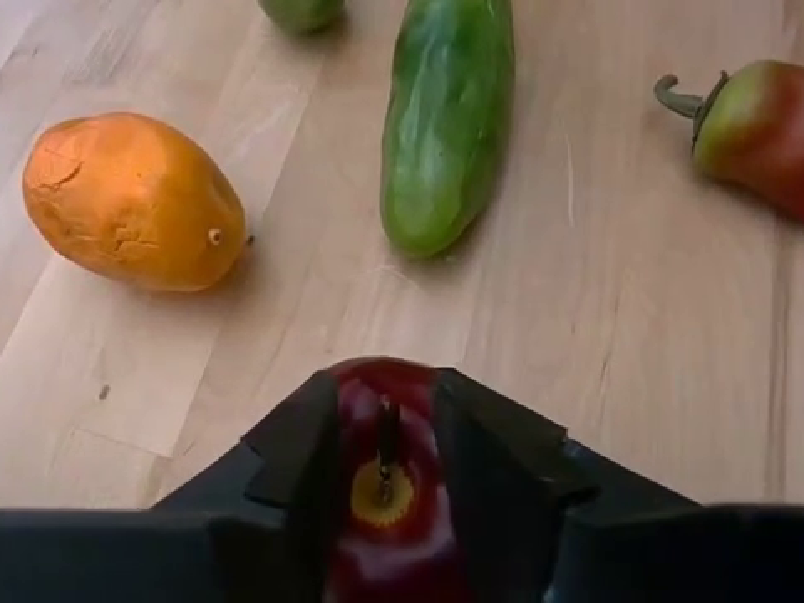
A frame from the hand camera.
Suppose the orange fruit at <131, 198> gets carried past the cucumber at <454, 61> to its far side. Would it go left or right across the image? Return JSON.
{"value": "right"}
Imagine a barrier running down the right edge of the frame. Which would be nearer to it sideways, the orange fruit at <131, 198> or the cucumber? Return JSON.
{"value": "the cucumber"}
For a loop over y counting up from 0 in top-left-origin pixel coordinates, which is reached first, the cucumber or the orange fruit at <131, 198>? Return JSON.
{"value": "the cucumber"}
If you pan a magnifier downward starting at the photo's top edge, which of the cucumber or the orange fruit at <131, 198> does it pass over first? Return JSON.
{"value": "the cucumber"}
